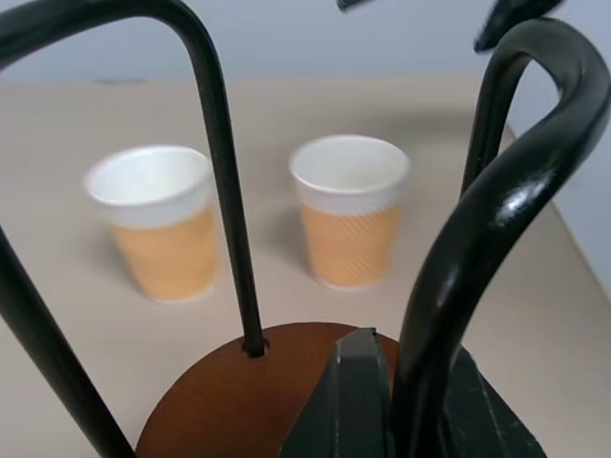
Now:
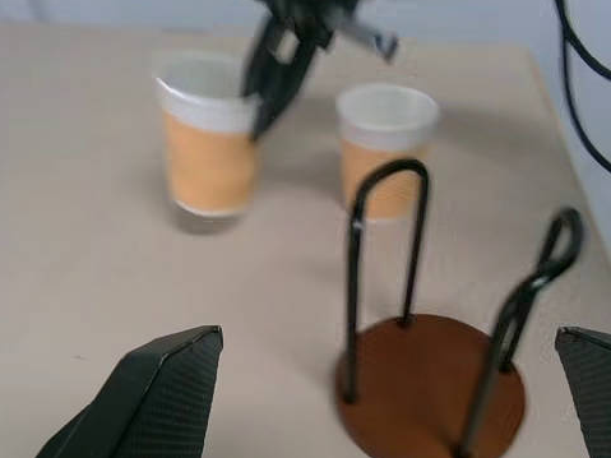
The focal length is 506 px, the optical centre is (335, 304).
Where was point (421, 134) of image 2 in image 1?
[393, 192]
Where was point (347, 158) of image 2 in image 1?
[310, 225]
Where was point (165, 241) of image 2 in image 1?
[108, 341]
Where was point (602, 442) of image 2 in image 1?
on the gripper
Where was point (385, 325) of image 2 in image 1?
hidden
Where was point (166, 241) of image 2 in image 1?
[109, 341]
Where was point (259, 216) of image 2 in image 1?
[216, 297]
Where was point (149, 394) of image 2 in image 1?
on the gripper
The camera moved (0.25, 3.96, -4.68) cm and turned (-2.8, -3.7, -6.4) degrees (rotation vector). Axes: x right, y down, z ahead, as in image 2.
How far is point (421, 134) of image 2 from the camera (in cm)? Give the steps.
Same point in image 1: (393, 192)
Lens distortion: small
With the camera's turn undone = (393, 192) rotated by (2.8, 3.7, 6.4) degrees = (441, 174)
Shift in y = 174 − 134 = 40 px
Pixels from centre = 174 − 304 = -130 px
Depth = (focal length × move down − pixels from centre × move ahead) / shift = (506 × 3.96 − (-130) × (-4.68)) / 40 = (2003.76 − 608.4) / 40 = 1395.36 / 40 = 34.9 cm
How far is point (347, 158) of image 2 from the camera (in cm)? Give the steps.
Same point in image 1: (310, 225)
Lens distortion: small
With the camera's turn undone = (310, 225) rotated by (2.8, 3.7, 6.4) degrees = (353, 199)
Shift in y = 199 − 158 = 41 px
Pixels from centre = 199 − 304 = -105 px
Depth = (focal length × move down − pixels from centre × move ahead) / shift = (506 × 3.96 − (-105) × (-4.68)) / 41 = (2003.76 − 491.4) / 41 = 1512.36 / 41 = 36.9 cm
